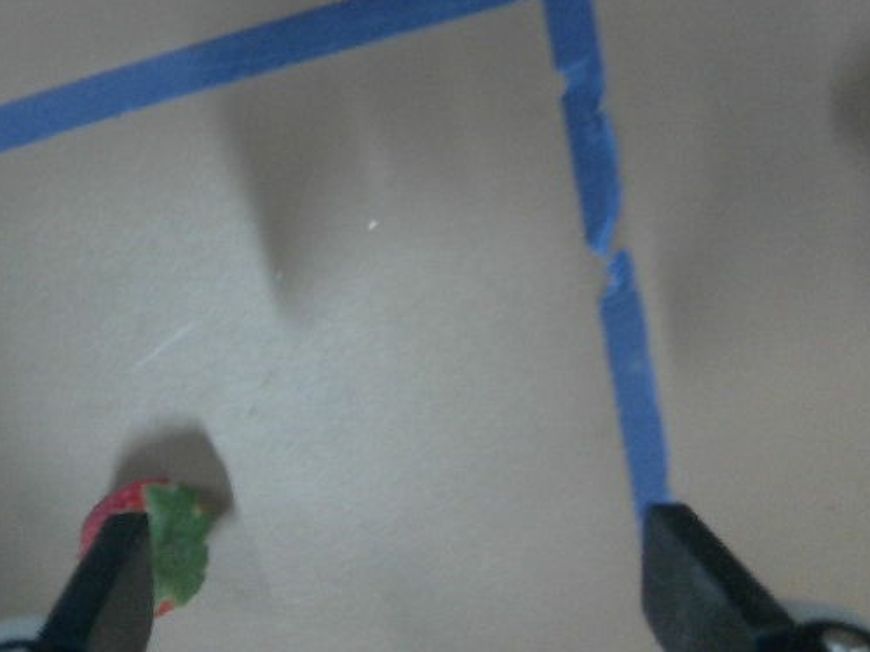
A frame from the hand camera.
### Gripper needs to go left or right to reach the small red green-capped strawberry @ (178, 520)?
left

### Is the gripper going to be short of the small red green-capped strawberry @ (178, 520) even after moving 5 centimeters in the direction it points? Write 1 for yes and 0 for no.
0

